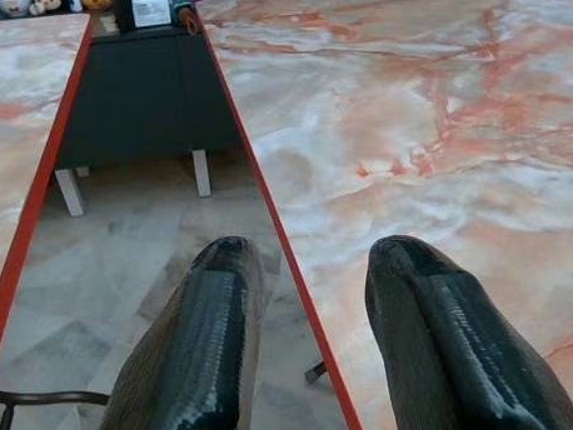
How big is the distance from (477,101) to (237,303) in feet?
1.29

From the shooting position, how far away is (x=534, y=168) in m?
0.32

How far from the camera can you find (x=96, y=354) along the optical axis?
1.08 meters

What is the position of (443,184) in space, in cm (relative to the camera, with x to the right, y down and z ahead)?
(9.7, -1.9, 31.4)

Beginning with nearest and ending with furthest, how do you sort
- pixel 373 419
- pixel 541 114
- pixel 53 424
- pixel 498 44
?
pixel 373 419
pixel 541 114
pixel 498 44
pixel 53 424

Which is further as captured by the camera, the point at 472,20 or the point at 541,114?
the point at 472,20

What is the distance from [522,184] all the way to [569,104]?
13.7 cm

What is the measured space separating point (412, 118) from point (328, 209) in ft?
0.46

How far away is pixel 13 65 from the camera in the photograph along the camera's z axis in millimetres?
563

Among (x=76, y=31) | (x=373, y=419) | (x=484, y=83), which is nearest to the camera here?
(x=373, y=419)

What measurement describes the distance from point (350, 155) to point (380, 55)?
215 millimetres

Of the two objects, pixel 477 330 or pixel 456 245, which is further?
pixel 456 245

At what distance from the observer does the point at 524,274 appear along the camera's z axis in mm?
246

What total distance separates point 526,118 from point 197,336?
384mm

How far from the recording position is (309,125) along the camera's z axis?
391 millimetres

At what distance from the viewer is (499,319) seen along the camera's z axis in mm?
69

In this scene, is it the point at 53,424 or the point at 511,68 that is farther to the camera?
the point at 53,424

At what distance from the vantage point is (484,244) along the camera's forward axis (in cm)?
26.5

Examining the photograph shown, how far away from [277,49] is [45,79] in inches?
9.72

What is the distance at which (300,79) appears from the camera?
0.47 metres

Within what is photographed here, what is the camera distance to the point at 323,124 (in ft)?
1.29

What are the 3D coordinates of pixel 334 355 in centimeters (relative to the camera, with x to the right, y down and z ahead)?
(2.0, 6.0, 21.3)

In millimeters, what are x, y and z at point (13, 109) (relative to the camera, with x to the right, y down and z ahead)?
(-251, -97, 455)
